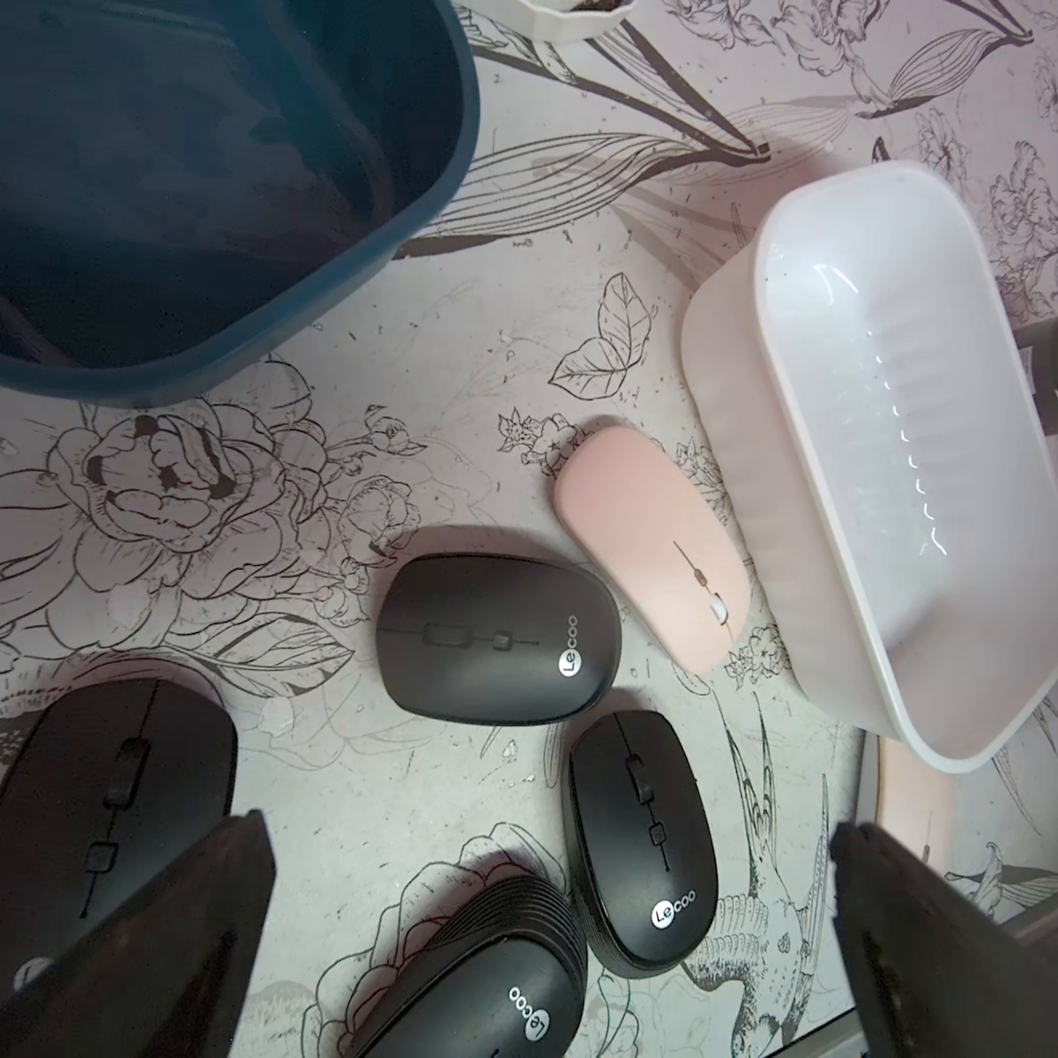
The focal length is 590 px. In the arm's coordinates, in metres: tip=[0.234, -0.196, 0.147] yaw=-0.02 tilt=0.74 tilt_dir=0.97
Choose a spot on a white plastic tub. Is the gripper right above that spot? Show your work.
White plastic tub: pixel (847, 346)
Going straight down, the gripper lands at: (384, 712)
Error right in the image ≈ 0.250 m
Error up in the image ≈ 0.171 m
Image right, in the arm's axes = (cos(yaw), sin(yaw)) = (cos(-0.02), sin(-0.02)) = (1.000, -0.020)
Image up, in the arm's axes = (-sin(yaw), cos(yaw)) = (0.020, 1.000)
Move = error right * image right + error up * image up = 0.250 * (1.000, -0.020) + 0.171 * (0.020, 1.000) = (0.253, 0.166) m
New position = tip + move = (0.234, -0.196) + (0.253, 0.166) = (0.487, -0.030) m
Length of the move = sqrt(0.253^2 + 0.166^2) = 0.303 m
Lined up (within 0.02 m)? 0.303 >= 0.02, so no
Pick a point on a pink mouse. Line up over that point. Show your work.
Pink mouse: pixel (629, 504)
Going straight down, the gripper lands at: (384, 712)
Error right in the image ≈ 0.094 m
Error up in the image ≈ 0.075 m
Image right, in the arm's axes = (cos(yaw), sin(yaw)) = (cos(-0.02), sin(-0.02)) = (1.000, -0.020)
Image up, in the arm's axes = (-sin(yaw), cos(yaw)) = (0.020, 1.000)
Move = error right * image right + error up * image up = 0.094 * (1.000, -0.020) + 0.075 * (0.020, 1.000) = (0.096, 0.073) m
New position = tip + move = (0.234, -0.196) + (0.096, 0.073) = (0.330, -0.123) m
Length of the move = sqrt(0.096^2 + 0.073^2) = 0.121 m
Lined up before the move (within 0.02 m)? 0.121 >= 0.02, so no
